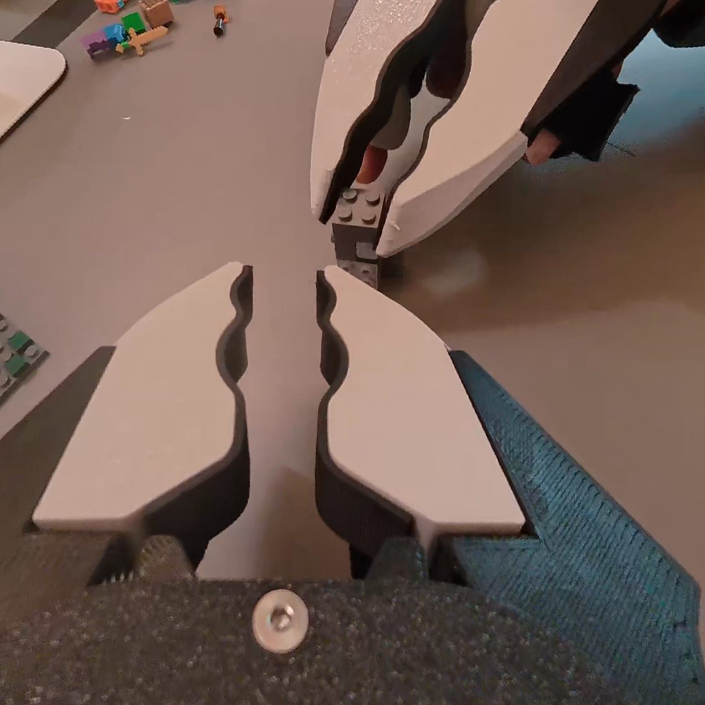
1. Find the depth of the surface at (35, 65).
272 mm
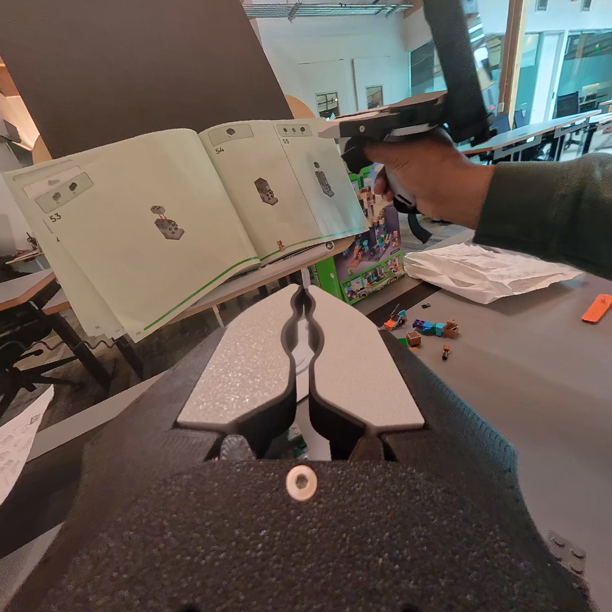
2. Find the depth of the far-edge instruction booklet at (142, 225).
262 mm
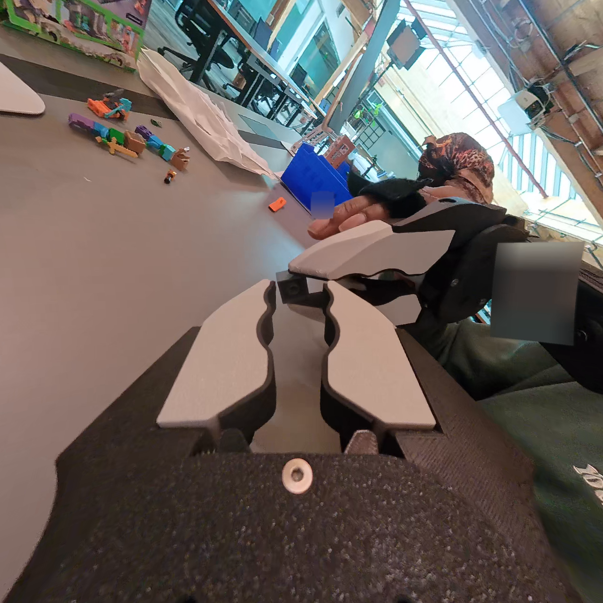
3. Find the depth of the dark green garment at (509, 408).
268 mm
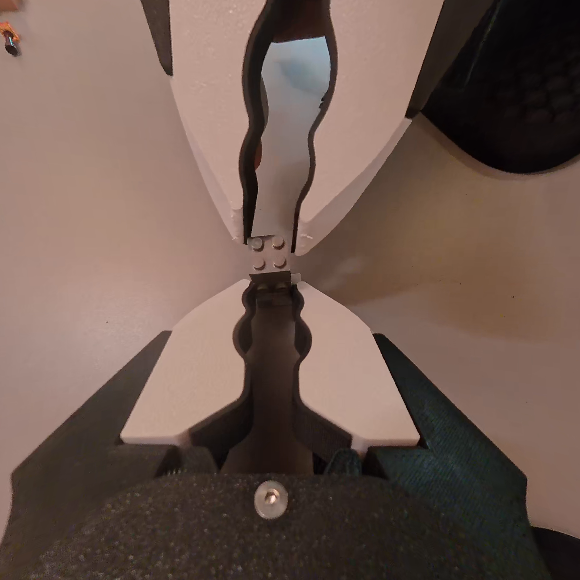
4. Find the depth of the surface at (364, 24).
74 mm
